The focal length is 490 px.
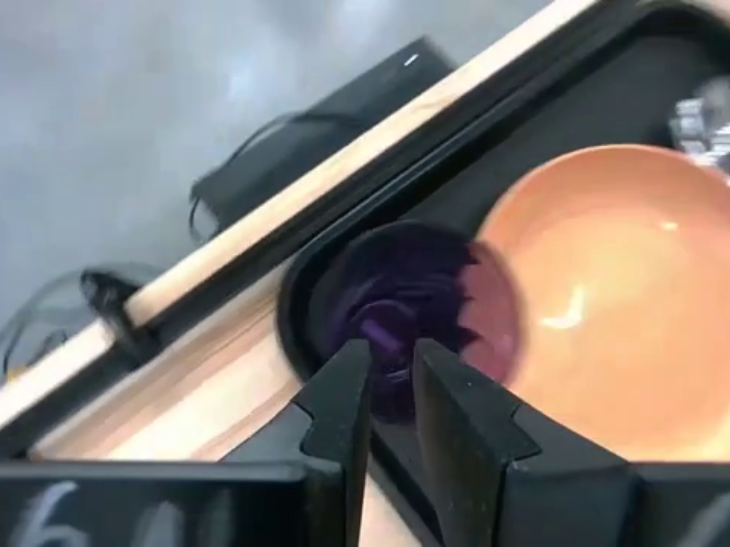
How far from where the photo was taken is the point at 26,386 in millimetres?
324

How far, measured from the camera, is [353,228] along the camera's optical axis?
356mm

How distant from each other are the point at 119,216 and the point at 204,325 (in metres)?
1.065

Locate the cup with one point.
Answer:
(417, 304)

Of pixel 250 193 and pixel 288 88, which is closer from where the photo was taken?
pixel 250 193

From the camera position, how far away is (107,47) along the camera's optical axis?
1.341 m

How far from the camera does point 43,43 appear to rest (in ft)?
4.373

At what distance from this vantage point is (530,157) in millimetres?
392

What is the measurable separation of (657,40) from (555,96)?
4.23 inches

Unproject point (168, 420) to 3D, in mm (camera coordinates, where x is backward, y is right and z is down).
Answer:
(-342, -140, 104)

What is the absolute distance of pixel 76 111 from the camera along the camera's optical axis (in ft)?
4.283

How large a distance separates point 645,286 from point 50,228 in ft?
4.438

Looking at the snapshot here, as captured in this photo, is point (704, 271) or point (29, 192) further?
point (29, 192)

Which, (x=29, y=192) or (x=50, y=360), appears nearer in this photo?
(x=50, y=360)

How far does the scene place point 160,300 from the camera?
1.125 ft

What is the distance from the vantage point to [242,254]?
1.141 ft

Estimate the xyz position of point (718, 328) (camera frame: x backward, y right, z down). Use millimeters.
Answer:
(-371, 263, 41)

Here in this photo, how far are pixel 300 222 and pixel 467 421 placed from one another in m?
0.295
